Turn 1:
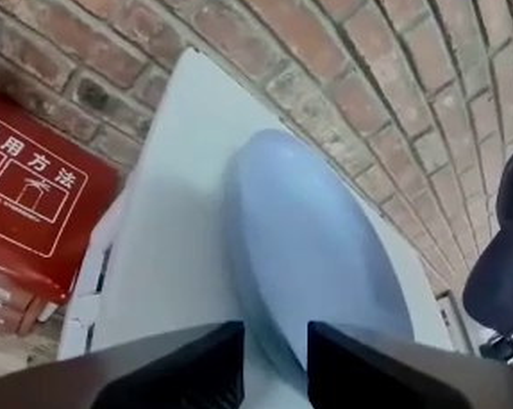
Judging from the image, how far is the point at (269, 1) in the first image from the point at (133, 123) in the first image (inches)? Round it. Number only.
9
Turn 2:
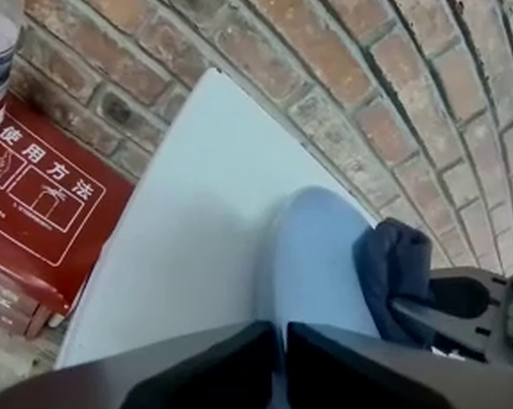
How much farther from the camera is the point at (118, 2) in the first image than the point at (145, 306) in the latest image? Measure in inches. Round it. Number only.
4
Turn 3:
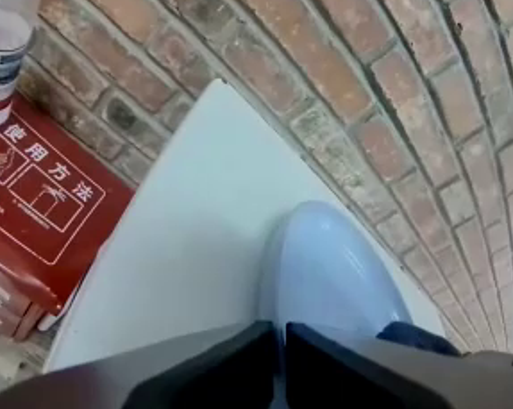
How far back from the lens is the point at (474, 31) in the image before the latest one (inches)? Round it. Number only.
9
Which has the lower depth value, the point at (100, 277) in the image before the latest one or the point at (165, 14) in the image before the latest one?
point at (100, 277) in the image before the latest one
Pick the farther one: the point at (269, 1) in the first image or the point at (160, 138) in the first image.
point at (269, 1) in the first image
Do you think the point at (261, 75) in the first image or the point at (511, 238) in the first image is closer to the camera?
point at (511, 238) in the first image
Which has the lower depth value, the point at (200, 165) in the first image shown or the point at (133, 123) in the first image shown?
point at (200, 165) in the first image shown
